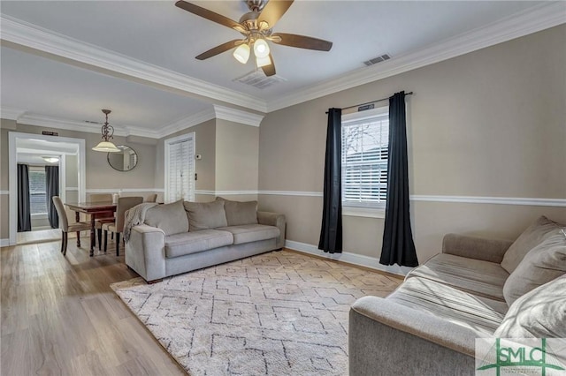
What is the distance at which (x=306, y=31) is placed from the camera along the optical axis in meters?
2.63

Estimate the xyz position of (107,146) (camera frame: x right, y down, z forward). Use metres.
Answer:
(-3.12, -0.73, 4.54)

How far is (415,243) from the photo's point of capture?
121 inches

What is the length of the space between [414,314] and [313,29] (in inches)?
104

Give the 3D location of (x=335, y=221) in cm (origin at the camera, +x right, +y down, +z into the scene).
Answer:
(77, 49, 374)

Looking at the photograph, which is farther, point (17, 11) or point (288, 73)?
point (288, 73)

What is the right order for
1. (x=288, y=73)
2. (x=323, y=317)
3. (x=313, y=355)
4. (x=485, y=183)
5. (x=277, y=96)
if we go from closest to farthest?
(x=313, y=355) → (x=323, y=317) → (x=485, y=183) → (x=288, y=73) → (x=277, y=96)

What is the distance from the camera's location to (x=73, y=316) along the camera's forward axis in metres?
2.20

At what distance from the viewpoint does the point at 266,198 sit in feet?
16.3

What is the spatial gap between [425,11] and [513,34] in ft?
3.12

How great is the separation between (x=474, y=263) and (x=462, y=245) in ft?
0.97

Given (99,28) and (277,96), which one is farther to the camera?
(277,96)

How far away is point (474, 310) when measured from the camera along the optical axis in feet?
4.76

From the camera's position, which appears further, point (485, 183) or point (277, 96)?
point (277, 96)

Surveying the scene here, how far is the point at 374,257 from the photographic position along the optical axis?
11.3 feet

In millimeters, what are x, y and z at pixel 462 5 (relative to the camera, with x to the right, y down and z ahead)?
(1590, -1613, 2254)

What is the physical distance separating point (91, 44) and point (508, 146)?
4485 millimetres

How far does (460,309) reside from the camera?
1.46 m

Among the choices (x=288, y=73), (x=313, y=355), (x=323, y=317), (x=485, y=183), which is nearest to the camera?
(x=313, y=355)

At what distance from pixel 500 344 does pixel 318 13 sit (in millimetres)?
2642

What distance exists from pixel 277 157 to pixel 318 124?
105 centimetres

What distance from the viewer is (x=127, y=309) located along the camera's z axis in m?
2.33

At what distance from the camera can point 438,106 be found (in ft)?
9.64
